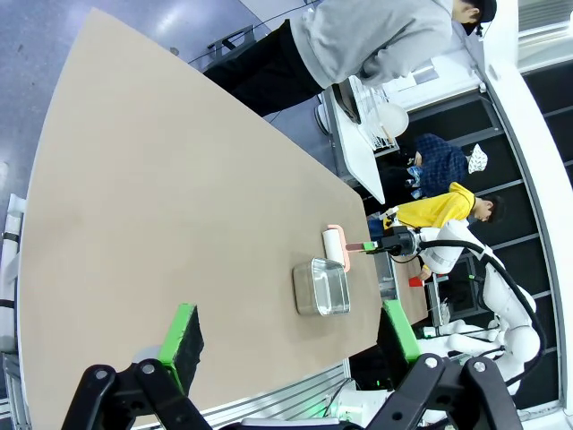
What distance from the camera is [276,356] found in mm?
557

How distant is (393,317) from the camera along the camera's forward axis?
0.123 metres

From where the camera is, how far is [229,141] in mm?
619

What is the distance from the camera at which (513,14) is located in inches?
103.35

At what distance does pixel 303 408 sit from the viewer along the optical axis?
0.826 m

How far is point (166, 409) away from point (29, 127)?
1.317 metres

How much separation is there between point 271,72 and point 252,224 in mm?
777

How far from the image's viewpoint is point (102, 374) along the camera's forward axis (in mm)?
92

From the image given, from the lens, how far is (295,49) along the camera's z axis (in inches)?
41.28

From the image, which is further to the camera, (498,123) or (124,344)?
(498,123)

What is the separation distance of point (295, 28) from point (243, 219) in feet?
2.677

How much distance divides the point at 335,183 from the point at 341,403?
755mm

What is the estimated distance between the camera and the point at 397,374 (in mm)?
107

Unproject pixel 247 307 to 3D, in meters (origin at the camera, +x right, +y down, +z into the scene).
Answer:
(-0.065, 0.148, 0.532)

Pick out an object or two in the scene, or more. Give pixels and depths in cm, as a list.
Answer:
- table (162, 198): 43.8 cm

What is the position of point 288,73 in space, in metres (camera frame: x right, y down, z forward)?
(0.011, -0.543, 1.129)

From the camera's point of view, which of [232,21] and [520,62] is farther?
[520,62]

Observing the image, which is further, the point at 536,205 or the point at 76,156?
the point at 536,205
